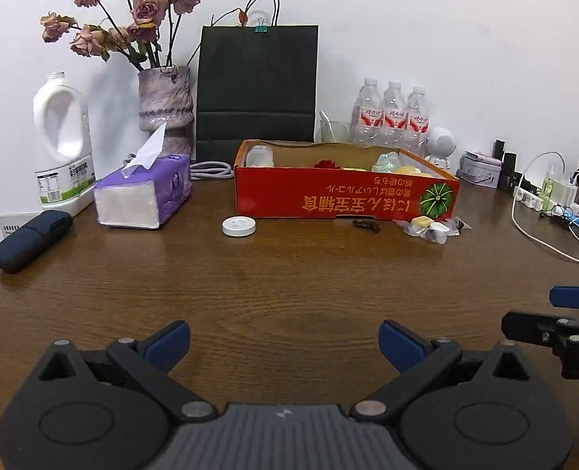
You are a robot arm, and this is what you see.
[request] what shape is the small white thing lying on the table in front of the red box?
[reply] Round, like a flat disc
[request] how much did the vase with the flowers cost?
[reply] Can't tell from the photo
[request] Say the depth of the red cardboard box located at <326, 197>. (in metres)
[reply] 0.381 m.
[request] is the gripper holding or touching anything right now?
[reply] No, nothing between the fingers
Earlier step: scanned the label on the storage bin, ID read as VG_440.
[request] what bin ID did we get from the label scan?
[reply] VG_440
